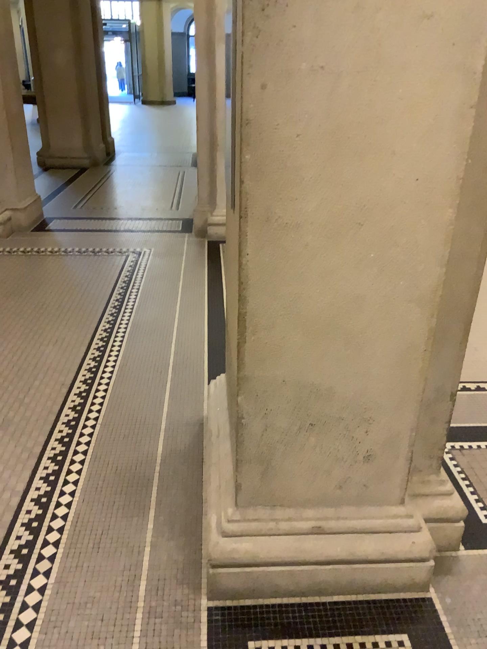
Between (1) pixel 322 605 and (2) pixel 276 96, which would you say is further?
(1) pixel 322 605

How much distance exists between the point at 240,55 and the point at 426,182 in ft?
1.72

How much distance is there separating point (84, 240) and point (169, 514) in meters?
3.41

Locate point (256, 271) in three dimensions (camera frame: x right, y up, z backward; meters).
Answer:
(0.03, 0.12, -1.37)

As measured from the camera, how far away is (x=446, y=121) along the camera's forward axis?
124 centimetres

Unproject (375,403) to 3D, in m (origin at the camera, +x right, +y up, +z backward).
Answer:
(0.39, -0.25, -1.56)

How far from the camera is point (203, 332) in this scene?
3416 mm

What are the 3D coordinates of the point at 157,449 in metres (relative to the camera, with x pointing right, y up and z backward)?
(-0.38, -0.58, -2.39)

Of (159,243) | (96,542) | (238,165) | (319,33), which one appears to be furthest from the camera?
(159,243)

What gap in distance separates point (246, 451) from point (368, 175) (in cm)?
85

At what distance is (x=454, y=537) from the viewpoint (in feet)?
6.23

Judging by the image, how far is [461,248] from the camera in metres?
1.48

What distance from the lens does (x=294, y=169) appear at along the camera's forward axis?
1.27 metres

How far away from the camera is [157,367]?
119 inches

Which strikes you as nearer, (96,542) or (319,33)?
(319,33)

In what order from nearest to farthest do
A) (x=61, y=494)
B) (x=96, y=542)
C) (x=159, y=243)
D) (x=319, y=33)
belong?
(x=319, y=33) < (x=96, y=542) < (x=61, y=494) < (x=159, y=243)

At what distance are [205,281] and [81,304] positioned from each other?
95 centimetres

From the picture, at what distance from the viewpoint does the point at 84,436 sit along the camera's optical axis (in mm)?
2463

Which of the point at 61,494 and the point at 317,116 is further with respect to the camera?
the point at 61,494

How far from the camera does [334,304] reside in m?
1.42

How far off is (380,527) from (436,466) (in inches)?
12.5

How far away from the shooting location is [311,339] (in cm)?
146

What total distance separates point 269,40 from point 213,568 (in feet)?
4.89
